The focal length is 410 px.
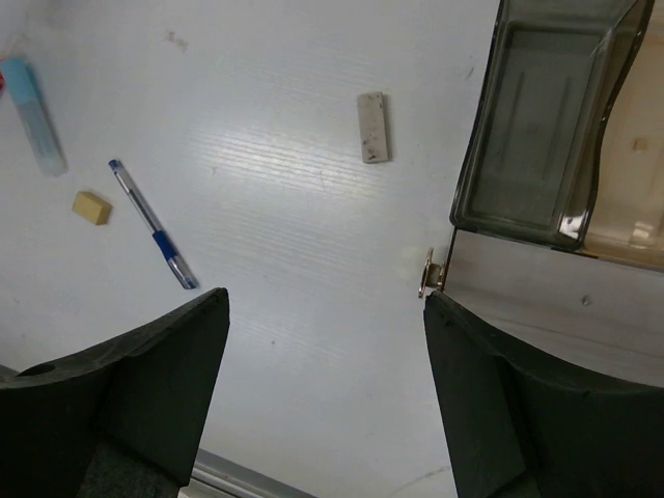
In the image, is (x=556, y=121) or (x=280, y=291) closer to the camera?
(x=556, y=121)

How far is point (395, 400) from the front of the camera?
1.166 feet

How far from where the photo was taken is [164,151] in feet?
1.260

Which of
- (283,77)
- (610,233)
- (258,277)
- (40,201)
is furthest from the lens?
(40,201)

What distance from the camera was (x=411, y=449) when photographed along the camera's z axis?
1.170 ft

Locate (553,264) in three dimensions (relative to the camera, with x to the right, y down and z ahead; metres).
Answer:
(0.163, 0.014, 0.311)

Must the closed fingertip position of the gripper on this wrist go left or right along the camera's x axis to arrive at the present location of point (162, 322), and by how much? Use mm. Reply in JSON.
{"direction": "left", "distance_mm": 42}

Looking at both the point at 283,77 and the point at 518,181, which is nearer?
the point at 518,181

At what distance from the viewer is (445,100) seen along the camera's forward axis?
31.8 centimetres

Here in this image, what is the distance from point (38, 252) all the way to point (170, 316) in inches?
16.78

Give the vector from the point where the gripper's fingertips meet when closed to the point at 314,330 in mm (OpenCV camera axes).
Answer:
(-18, 57, 217)

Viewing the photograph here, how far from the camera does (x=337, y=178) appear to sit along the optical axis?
346 millimetres

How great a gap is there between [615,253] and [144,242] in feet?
1.347

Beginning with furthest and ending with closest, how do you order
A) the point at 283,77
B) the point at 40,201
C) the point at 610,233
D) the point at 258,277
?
the point at 40,201, the point at 258,277, the point at 283,77, the point at 610,233

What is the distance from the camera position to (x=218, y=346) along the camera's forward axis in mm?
140

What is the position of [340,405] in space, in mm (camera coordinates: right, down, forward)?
(0, 144, 369)

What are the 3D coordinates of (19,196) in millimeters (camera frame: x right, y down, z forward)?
(-347, -53, 433)

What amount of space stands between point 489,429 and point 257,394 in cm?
34.0

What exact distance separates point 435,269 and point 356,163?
0.364 ft

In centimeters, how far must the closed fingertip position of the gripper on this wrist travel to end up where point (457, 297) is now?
21.0

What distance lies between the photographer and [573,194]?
0.298 m

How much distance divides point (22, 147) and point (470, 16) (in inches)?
17.97

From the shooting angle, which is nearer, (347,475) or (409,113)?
(409,113)

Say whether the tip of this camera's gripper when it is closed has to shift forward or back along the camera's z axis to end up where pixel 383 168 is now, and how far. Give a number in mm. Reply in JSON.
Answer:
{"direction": "forward", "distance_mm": 186}

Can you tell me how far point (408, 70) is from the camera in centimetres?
32.2

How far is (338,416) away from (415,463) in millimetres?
78

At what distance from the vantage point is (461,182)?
0.262 meters
